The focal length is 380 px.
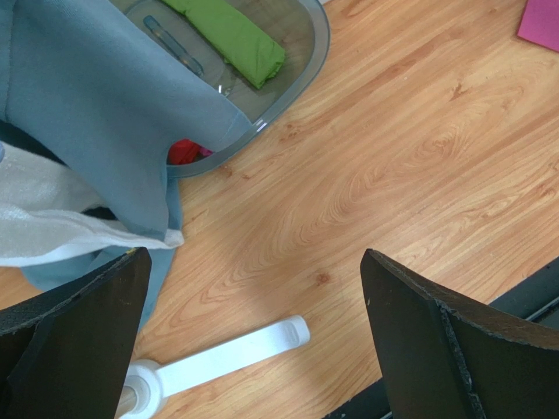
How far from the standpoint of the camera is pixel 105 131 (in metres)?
0.228

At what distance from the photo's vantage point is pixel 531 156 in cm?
42.7

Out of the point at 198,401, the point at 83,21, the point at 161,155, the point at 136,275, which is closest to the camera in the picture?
the point at 136,275

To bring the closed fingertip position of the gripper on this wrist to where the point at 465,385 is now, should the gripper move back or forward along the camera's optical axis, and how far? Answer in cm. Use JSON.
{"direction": "back", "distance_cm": 7.1}

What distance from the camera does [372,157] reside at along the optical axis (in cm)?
43.3

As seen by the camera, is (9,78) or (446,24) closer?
(9,78)

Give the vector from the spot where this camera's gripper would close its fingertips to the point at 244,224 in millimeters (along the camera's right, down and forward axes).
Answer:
(-30, -3, 275)

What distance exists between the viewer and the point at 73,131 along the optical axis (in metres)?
0.198

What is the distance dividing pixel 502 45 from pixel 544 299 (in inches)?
11.30

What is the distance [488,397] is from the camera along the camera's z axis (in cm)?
7.1

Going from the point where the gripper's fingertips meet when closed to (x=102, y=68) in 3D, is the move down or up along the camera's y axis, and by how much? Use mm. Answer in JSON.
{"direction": "up", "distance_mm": 90}

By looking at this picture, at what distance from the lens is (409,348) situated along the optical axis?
0.345 feet

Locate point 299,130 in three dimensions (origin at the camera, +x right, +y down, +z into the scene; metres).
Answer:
(0.022, -0.092, 0.442)

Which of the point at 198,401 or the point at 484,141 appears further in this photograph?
the point at 484,141

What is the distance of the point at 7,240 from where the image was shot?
7.57 inches

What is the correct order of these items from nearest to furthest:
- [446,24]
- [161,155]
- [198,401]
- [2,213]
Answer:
[2,213] → [161,155] → [198,401] → [446,24]

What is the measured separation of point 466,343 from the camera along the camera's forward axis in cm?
7.8

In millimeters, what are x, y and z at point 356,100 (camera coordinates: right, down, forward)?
(89, -127, 446)

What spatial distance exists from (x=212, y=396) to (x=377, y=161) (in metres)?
0.311

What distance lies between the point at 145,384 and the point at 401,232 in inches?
12.18

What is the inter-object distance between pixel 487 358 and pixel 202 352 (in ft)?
1.162

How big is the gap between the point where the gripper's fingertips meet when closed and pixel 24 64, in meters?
0.129

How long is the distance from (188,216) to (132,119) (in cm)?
18.4

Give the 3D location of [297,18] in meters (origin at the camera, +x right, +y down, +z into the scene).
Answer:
(0.021, -0.234, 0.467)

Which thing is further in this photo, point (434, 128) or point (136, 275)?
point (434, 128)

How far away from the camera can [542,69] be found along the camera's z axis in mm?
444

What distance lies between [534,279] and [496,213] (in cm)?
7.6
